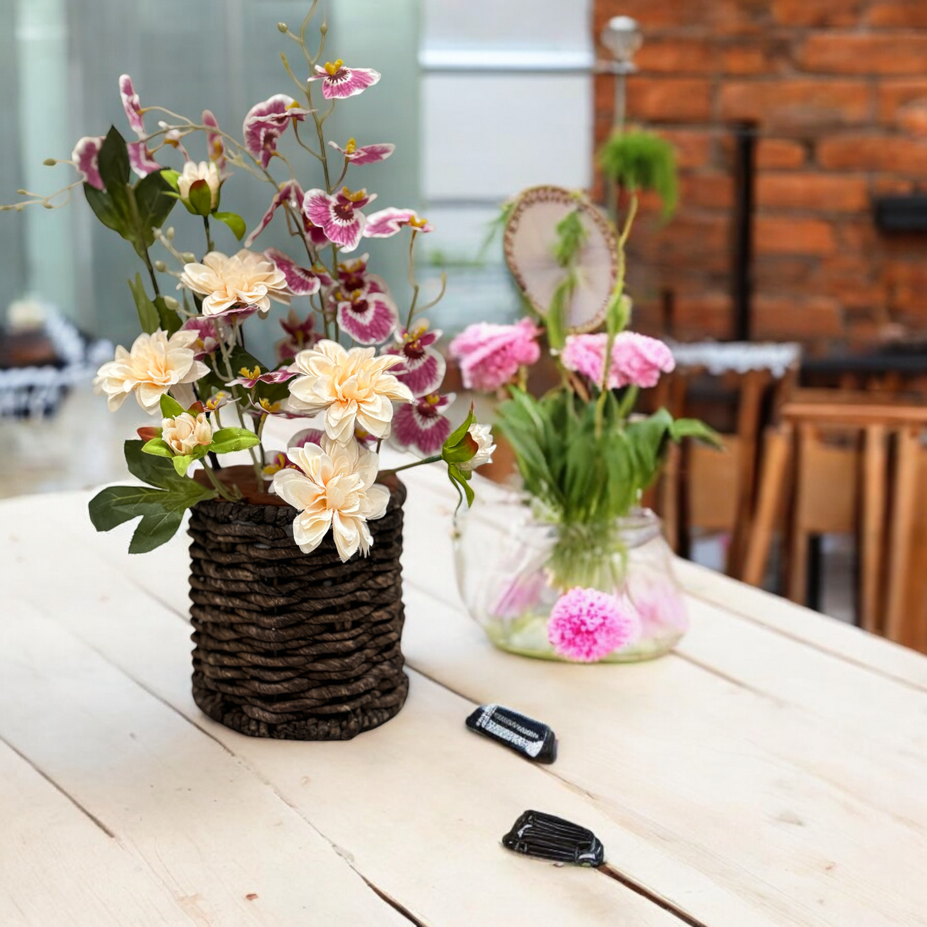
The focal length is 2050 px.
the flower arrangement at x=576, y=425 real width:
0.14 m
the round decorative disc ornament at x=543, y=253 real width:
0.07 m
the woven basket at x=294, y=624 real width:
0.14 m
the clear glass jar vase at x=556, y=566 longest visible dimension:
0.15 m
